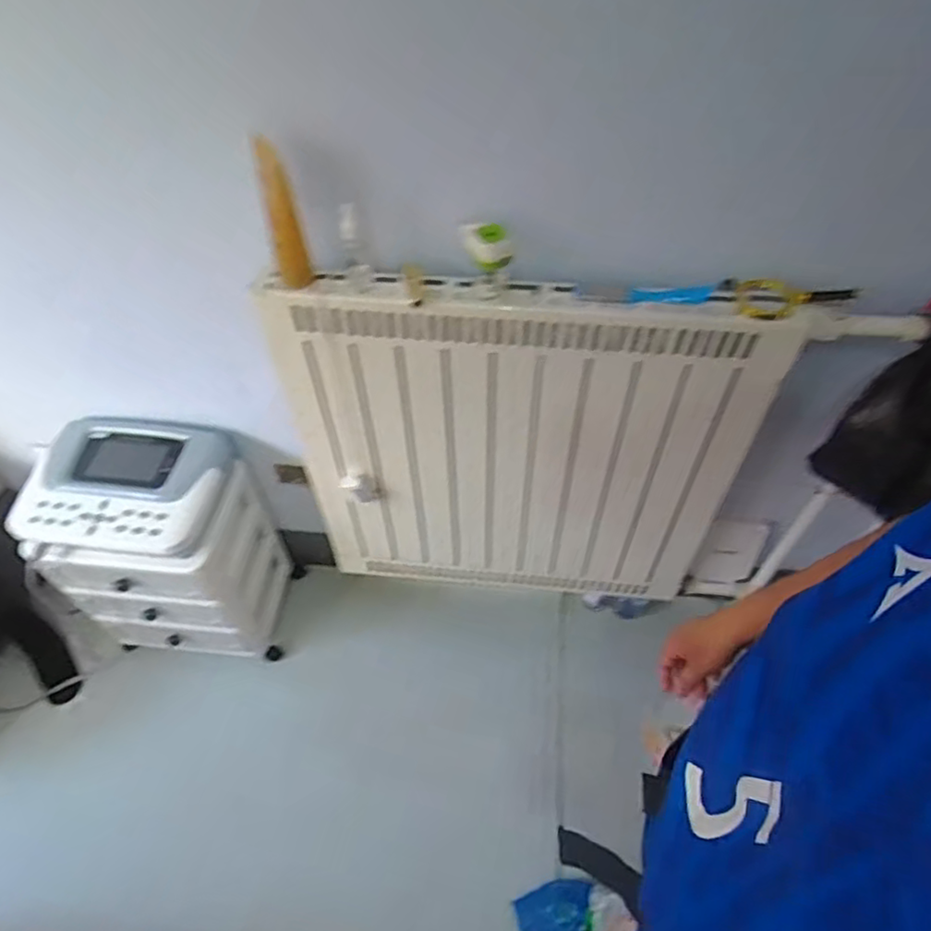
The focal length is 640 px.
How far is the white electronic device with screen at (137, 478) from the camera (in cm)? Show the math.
Edge pixels: (29, 475), (220, 494)
Real size ≈ 35.5 cm
Size in pixels = sqrt((220 - 29)^2 + (494 - 475)^2) = 192 px
Distance = focal length * real size / size in pixels = 640 * 35.5 / 192 = 118.3 cm
